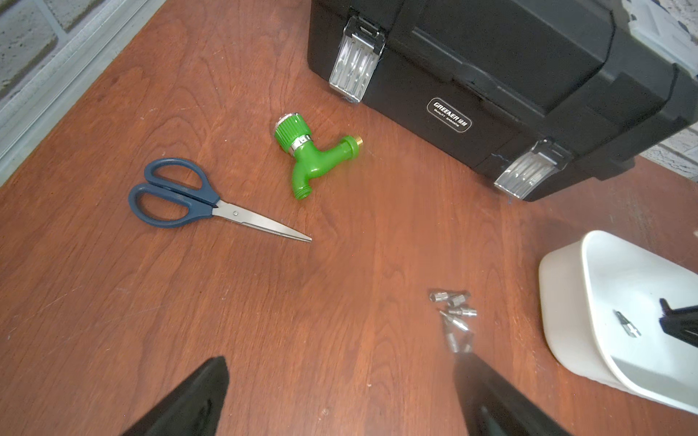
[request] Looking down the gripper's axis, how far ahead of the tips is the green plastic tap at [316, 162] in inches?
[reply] 8.2 inches
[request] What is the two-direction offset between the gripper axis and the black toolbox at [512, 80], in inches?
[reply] 6.9 inches to the right / 3.9 inches up
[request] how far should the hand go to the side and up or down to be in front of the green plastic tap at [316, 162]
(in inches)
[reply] 1.2 inches to the left / 0.9 inches up
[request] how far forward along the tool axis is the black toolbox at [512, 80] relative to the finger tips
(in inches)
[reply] 9.0 inches
